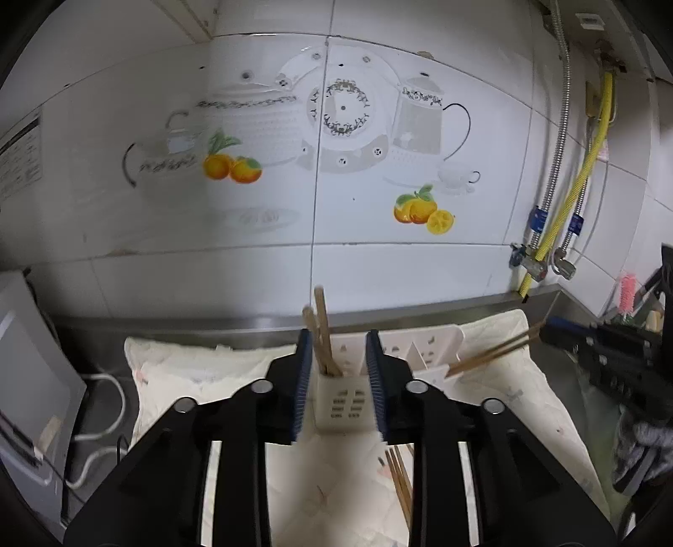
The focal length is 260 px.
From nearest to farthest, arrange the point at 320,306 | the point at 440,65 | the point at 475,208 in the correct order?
the point at 320,306 → the point at 440,65 → the point at 475,208

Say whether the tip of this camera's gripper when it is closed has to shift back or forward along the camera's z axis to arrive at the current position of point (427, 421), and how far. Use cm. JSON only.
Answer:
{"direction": "back", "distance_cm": 6.7}

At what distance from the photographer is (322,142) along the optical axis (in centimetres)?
25.6

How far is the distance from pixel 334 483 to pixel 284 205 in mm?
349

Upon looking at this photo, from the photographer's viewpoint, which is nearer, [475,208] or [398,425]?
[398,425]

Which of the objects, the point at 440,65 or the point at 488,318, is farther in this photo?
the point at 488,318

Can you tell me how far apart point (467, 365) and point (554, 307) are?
47.1 centimetres

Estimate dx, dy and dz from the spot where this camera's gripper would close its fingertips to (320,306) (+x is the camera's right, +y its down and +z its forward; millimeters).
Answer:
(-14, -9, 66)

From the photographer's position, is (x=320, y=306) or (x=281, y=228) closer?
(x=320, y=306)

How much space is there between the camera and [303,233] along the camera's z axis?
1.004 feet

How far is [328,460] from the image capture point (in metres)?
0.278

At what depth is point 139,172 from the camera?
214 millimetres

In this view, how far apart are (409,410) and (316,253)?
26.4cm

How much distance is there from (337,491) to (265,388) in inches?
11.21

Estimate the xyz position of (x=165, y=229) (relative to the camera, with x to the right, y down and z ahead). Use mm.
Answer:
(-209, -51, 258)

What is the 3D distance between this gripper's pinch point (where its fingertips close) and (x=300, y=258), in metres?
0.204

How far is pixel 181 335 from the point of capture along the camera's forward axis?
30.5 centimetres

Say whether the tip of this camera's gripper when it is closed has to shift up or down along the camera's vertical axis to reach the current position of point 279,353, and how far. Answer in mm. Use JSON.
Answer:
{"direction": "down", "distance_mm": 77}

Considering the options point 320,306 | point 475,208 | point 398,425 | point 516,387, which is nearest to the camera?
point 398,425

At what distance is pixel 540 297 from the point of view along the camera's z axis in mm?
480

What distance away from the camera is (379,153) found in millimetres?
274

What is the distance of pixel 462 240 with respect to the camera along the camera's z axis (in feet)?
1.203

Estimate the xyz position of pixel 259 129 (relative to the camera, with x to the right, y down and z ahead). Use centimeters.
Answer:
(-8.3, -14.8, 23.2)

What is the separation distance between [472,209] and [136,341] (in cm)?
52.3

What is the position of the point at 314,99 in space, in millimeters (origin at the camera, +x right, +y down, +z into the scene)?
(-26, -180, 228)

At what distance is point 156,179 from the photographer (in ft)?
0.738

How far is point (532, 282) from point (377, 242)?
423 mm
